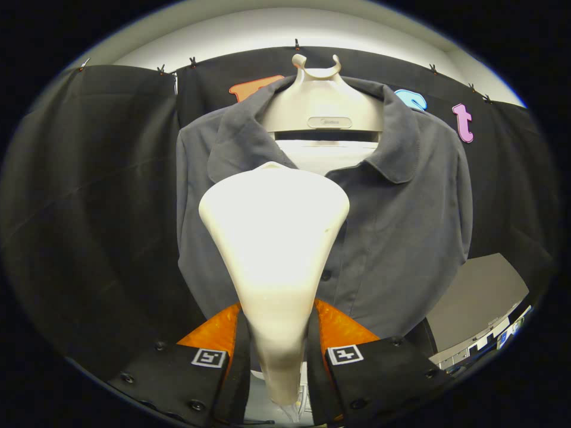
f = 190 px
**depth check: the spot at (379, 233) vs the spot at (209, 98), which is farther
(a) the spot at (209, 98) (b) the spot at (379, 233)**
a

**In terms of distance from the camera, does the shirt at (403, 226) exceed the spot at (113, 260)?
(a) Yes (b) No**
b

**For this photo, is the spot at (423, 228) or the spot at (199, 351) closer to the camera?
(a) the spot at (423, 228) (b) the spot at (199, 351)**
b

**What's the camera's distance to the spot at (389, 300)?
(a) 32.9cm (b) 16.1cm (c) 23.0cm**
c

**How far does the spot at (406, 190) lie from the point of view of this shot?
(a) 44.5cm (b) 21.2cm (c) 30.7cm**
b

